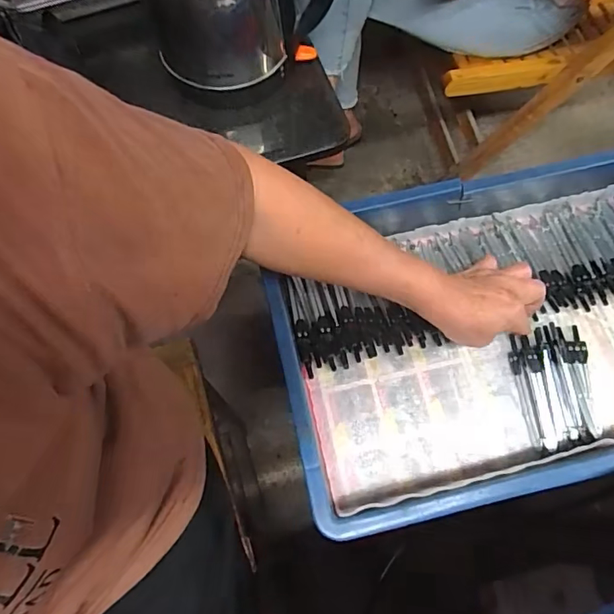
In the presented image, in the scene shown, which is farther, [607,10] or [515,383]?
[607,10]

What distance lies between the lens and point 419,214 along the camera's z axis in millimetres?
503

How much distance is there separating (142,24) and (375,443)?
603mm

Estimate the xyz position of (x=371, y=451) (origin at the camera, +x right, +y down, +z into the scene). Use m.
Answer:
(0.061, 0.135, 0.452)

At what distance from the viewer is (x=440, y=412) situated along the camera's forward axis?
0.464 meters

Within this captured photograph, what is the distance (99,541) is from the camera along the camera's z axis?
0.301 meters

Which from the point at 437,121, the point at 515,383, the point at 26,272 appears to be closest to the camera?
the point at 26,272

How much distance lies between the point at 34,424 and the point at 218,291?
143mm

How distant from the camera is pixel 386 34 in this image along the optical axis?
1.134 metres

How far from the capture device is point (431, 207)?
498 mm

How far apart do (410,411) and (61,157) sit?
376mm

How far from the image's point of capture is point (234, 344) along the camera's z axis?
99.4cm

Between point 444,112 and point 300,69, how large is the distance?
2.412 ft

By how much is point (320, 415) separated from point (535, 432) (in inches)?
8.00

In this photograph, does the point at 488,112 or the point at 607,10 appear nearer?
the point at 607,10

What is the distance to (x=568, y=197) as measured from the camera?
531 millimetres

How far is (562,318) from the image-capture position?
0.491 metres

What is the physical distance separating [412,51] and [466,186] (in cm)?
80.6

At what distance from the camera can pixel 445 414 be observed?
0.464 meters

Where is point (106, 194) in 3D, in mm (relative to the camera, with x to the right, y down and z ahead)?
(-80, -45, 200)

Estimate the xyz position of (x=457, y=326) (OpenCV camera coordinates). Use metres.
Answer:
(0.132, 0.018, 0.421)

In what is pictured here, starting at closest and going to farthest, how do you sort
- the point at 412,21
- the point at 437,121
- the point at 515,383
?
the point at 515,383, the point at 412,21, the point at 437,121

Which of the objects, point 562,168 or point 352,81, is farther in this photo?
point 352,81
